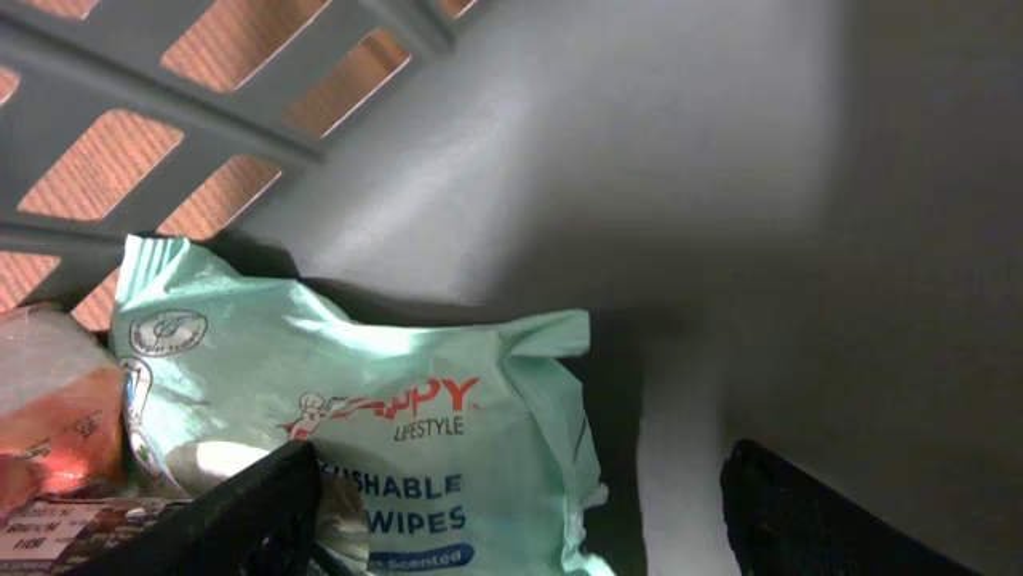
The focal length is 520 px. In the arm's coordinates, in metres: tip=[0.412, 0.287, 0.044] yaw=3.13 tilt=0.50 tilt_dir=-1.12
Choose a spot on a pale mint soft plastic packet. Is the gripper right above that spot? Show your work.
Pale mint soft plastic packet: at (438, 415)
Spot straight below the gripper: (509, 472)
Gap right in the picture ≈ -0.011 m
Gap up in the picture ≈ 0.012 m
Picture right, in the arm's axes = (cos(yaw), sin(yaw)) = (cos(3.13), sin(3.13)) = (-1.000, 0.012)
Picture up, in the arm's axes = (-sin(yaw), cos(yaw)) = (-0.012, -1.000)
Move = gap right × picture right + gap up × picture up = -0.011 × (-1.000, 0.012) + 0.012 × (-0.012, -1.000) = (0.011, -0.012) m
Goal = tip + move = (0.412, 0.287) + (0.011, -0.012) = (0.423, 0.275) m
Length of the move = √(0.011² + (-0.012)²) = 0.016 m
Lined up (within 0.02 m)? 0.016 < 0.02, so yes
